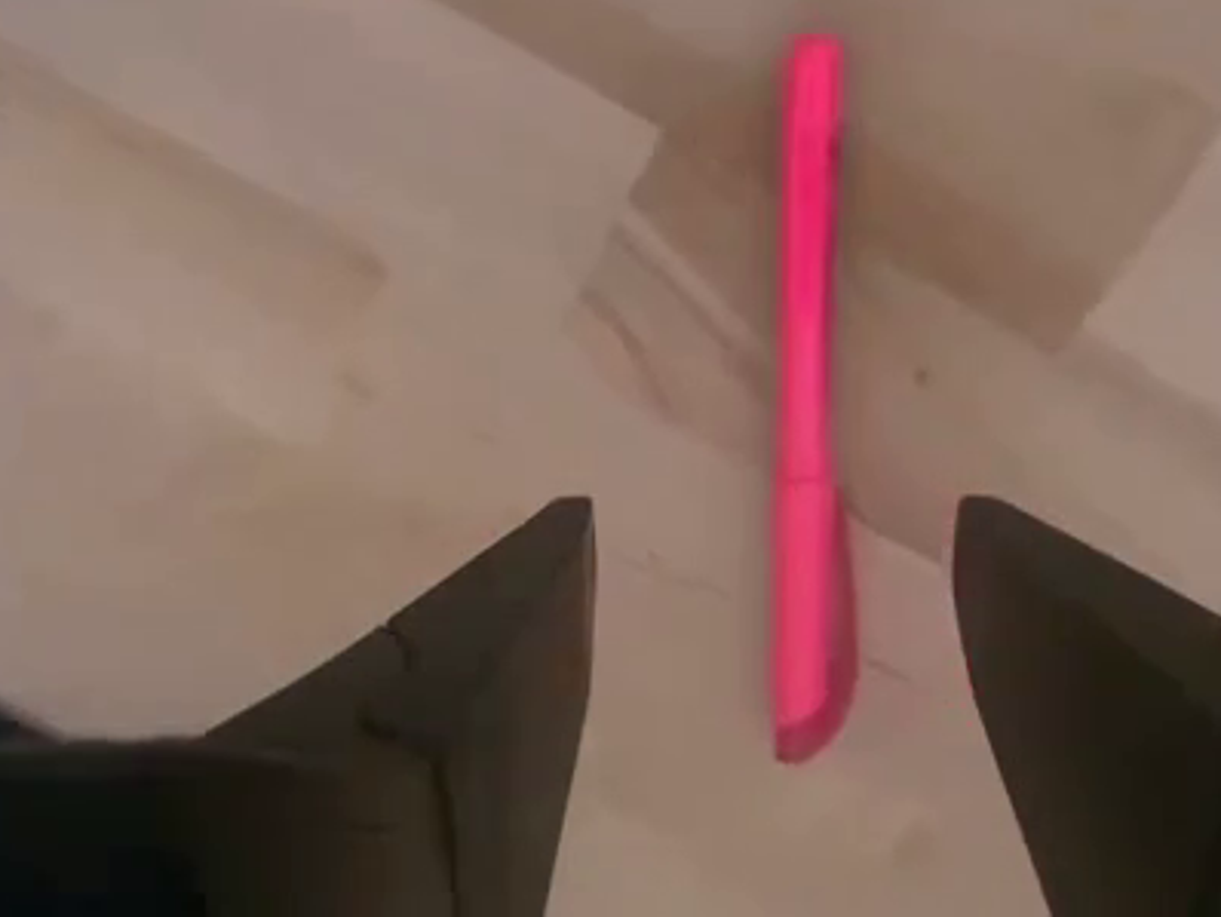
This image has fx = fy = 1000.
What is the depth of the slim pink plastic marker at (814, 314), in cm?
18.6
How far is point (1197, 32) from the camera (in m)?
0.155
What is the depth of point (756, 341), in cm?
18.0
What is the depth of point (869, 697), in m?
0.201
